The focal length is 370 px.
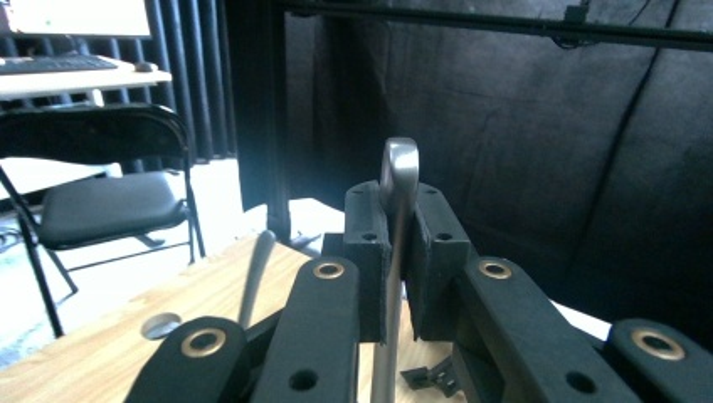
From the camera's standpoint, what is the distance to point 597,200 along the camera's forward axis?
1045mm

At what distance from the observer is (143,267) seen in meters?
1.436

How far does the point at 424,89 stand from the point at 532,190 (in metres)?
0.484

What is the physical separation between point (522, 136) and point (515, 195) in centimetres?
19.1

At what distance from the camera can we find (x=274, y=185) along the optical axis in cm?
155.8

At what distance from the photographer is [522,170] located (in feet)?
3.742

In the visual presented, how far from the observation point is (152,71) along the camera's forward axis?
1.380 m

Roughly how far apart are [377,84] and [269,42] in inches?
16.32

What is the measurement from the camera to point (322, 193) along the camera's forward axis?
1711 millimetres

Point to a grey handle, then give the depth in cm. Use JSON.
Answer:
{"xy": [256, 271], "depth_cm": 32.3}

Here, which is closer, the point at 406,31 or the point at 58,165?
the point at 406,31

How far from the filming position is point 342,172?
1589 mm

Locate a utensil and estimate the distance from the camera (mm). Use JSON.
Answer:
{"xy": [401, 163], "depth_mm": 88}

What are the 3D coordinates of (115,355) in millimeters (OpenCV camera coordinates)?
(-296, 191, 446)

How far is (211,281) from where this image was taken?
57.7 centimetres

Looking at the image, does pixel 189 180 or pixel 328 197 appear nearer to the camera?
pixel 189 180

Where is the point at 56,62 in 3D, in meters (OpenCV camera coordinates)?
(-1.122, -0.521, 1.359)

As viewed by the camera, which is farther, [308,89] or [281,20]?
[308,89]

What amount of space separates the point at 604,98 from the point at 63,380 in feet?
4.062
